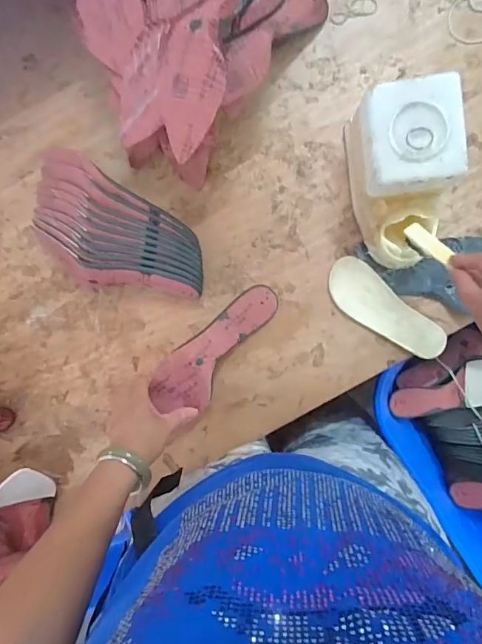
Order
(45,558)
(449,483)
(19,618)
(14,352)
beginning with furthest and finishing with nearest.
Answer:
(449,483) > (14,352) > (45,558) > (19,618)

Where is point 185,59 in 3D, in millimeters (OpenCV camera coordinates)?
(-60, -285, 468)

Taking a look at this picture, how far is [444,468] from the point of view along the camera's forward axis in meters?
0.822

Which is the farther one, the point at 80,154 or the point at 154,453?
the point at 80,154

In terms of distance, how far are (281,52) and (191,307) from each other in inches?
14.76

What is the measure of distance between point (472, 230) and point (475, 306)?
8.96 inches

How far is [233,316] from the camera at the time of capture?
602mm

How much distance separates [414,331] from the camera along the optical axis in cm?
59.6

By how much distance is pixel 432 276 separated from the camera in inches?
22.97

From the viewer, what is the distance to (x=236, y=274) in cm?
62.1

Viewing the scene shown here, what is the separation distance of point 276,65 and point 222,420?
509 millimetres

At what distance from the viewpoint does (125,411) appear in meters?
0.547

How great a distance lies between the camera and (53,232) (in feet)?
1.875

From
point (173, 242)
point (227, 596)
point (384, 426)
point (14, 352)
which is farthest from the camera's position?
point (384, 426)

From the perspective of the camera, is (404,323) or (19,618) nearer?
(19,618)

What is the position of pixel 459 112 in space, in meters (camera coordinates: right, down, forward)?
(0.239, -0.229, 0.472)

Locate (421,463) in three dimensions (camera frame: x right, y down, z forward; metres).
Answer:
(0.327, 0.256, 0.781)

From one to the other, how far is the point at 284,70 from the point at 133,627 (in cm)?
64.1

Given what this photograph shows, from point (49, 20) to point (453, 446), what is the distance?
0.968 m

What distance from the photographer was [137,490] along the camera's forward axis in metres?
0.505

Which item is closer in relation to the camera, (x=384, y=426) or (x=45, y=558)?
(x=45, y=558)

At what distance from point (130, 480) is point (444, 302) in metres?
0.468

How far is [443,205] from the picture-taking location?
0.592 meters
